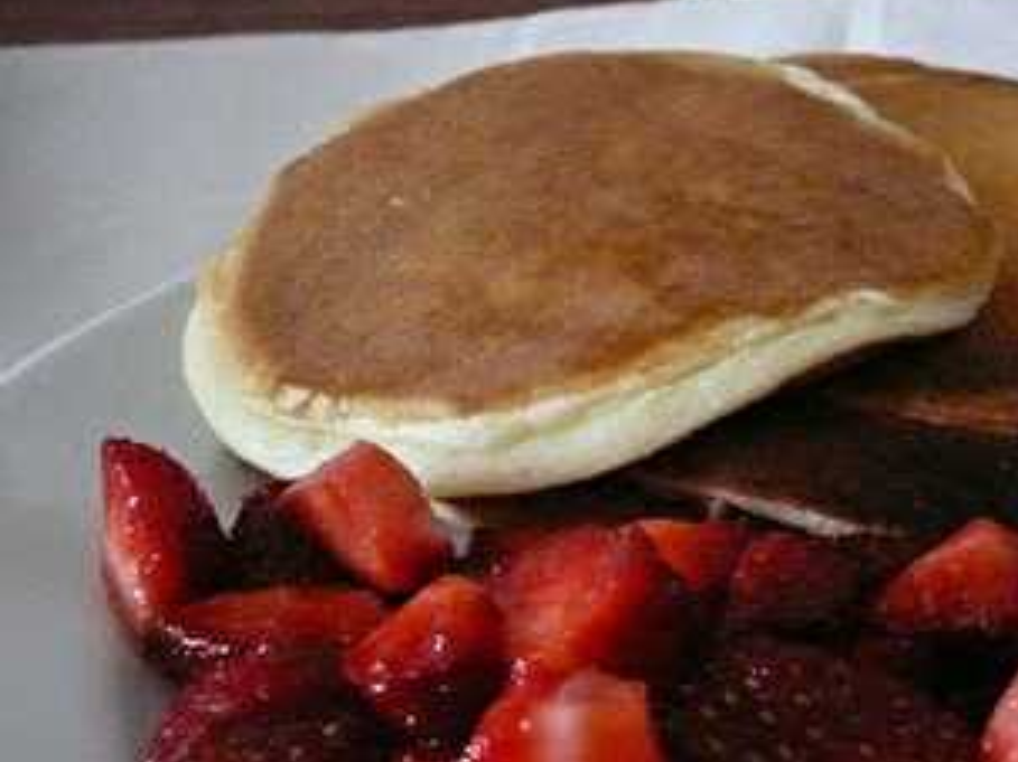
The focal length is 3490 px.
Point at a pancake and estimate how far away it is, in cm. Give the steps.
Location: (576, 270)
Opposite edges: (186, 344), (965, 189)
Size in pixels = √((965 − 186)² + (344 − 189)²) = 794 px
Real size ≈ 9.5 cm
Distance = focal length × real size / size in pixels = 3490 × 9.5 / 794 = 41.8 cm
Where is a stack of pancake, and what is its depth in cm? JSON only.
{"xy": [821, 297], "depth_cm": 40.5}
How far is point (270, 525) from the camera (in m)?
0.387
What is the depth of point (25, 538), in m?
0.392
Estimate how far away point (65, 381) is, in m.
0.422
